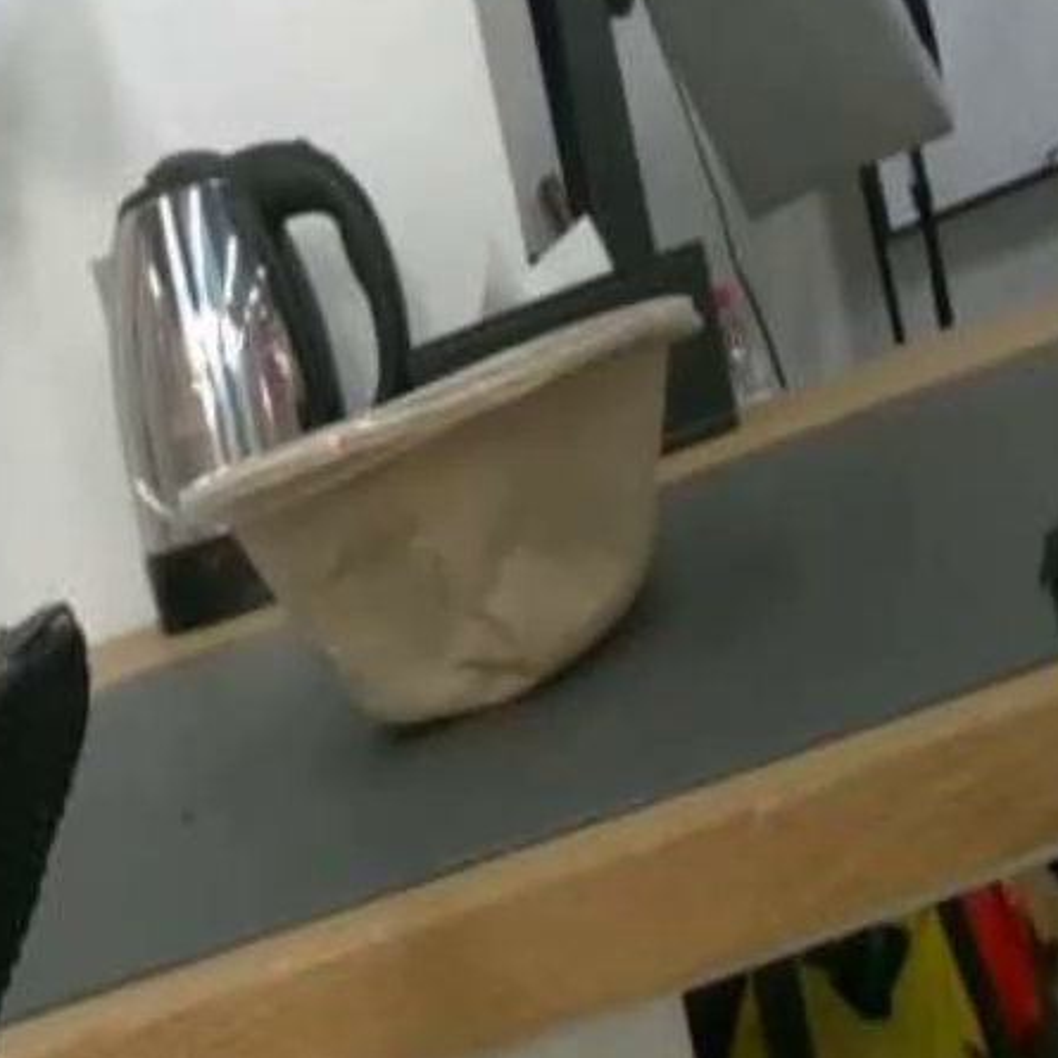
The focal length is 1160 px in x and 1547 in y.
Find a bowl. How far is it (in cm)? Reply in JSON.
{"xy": [452, 538], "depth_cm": 31.6}
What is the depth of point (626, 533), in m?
0.35
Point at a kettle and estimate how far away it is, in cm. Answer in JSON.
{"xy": [215, 312], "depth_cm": 78.1}
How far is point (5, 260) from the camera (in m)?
0.91
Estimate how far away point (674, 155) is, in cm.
278.5
